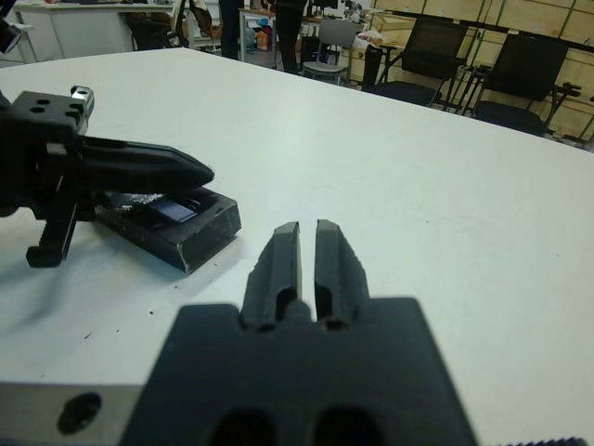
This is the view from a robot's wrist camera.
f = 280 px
Pick the nearer of the surface at (129, 218) and the surface at (497, 221).
=> The surface at (129, 218).
How much distance separates the camera from the box at (202, 233)?
=> About 18 centimetres.
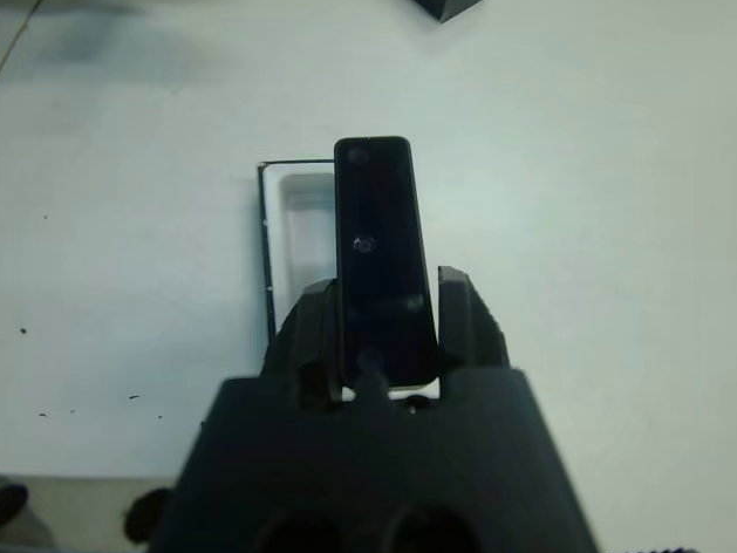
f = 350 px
How much distance separates the camera from the box at (291, 229)?
=> About 18 centimetres.
